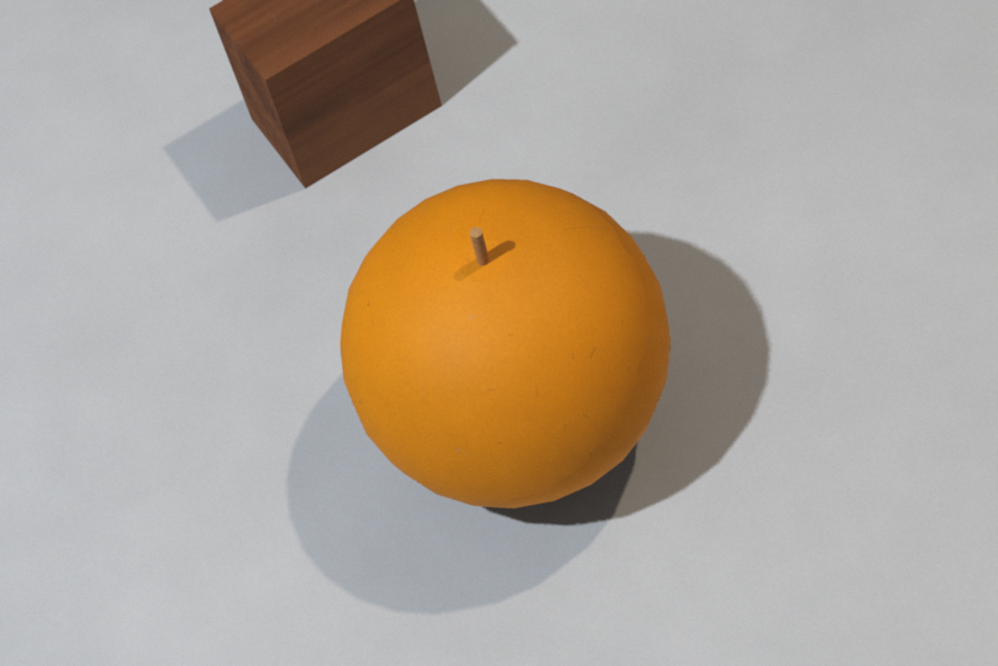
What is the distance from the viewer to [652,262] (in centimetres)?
51.6

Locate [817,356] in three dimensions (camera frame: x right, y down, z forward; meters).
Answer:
(0.071, 0.005, 0.497)

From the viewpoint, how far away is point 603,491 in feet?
1.598

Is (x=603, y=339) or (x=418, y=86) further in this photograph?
(x=418, y=86)

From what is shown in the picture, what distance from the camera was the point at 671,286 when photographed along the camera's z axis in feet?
1.680

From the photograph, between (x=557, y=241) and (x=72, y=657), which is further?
(x=72, y=657)

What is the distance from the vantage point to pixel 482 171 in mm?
537

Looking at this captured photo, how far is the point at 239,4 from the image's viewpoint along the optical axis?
0.518m

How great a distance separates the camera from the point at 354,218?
0.535 metres

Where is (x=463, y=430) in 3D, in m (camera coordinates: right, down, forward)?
(-0.007, 0.019, 0.444)

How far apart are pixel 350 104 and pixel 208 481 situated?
3.78 inches

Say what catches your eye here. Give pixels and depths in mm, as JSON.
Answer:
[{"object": "block", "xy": [327, 75], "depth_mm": 516}]

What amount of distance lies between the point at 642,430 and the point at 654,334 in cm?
2.3

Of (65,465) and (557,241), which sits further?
(65,465)

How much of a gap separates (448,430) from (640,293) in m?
0.048

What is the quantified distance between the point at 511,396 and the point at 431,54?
145mm

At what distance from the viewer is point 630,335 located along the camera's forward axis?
44.9cm

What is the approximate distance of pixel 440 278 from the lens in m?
0.446
